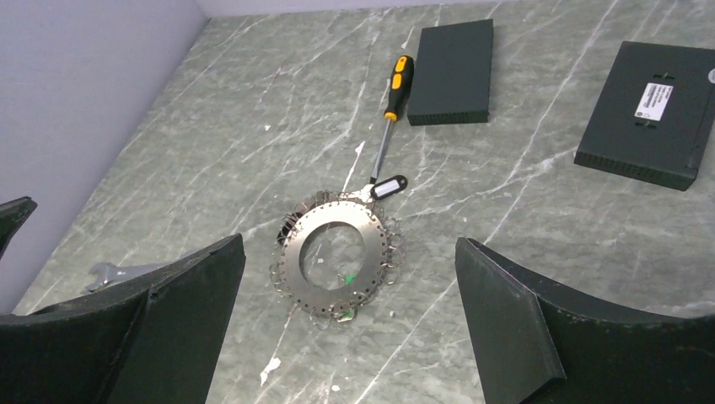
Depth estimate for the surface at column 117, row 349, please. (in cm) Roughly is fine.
roughly 7 centimetres
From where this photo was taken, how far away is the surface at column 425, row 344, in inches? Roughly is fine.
roughly 14 inches
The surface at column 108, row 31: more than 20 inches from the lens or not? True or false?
true
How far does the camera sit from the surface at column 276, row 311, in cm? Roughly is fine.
roughly 44 centimetres
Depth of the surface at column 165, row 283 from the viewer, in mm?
roughly 94 millimetres
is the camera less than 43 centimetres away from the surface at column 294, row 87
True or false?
false
